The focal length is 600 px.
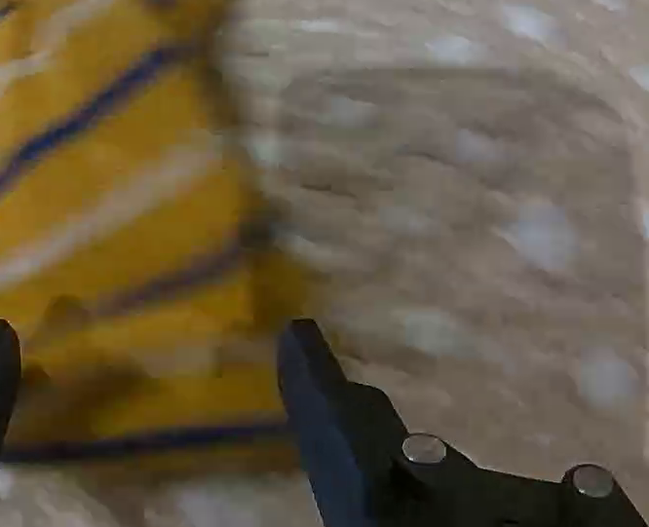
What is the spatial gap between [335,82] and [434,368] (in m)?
0.081

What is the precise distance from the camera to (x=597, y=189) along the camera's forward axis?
14.0 centimetres

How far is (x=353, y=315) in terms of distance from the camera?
13.7 cm

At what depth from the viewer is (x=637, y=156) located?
142 millimetres

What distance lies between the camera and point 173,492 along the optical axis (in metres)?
0.125

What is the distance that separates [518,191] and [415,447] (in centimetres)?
8.0

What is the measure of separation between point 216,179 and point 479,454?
0.083 metres

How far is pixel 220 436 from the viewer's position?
118mm

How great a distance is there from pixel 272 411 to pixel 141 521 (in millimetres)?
41

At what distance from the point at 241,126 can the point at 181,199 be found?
4.2cm

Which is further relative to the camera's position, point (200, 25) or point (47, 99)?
point (200, 25)

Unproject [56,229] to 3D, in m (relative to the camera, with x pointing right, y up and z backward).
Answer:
(-0.058, 0.007, -0.122)

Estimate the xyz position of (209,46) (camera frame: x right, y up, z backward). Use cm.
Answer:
(-3.3, 6.5, -17.0)

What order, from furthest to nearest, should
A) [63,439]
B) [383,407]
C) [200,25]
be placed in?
[200,25] > [63,439] > [383,407]

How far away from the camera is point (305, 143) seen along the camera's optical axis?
15.4 centimetres

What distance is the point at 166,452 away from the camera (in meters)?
0.118

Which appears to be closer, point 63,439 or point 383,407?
point 383,407

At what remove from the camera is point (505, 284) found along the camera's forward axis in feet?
0.444

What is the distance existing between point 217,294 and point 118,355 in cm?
2.4

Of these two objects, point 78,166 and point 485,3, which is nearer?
point 78,166

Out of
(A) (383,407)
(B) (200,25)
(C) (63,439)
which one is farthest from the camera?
(B) (200,25)

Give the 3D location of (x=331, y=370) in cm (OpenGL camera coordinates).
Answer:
(0.2, -1.8, -10.2)

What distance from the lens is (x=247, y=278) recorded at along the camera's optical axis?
0.125 metres
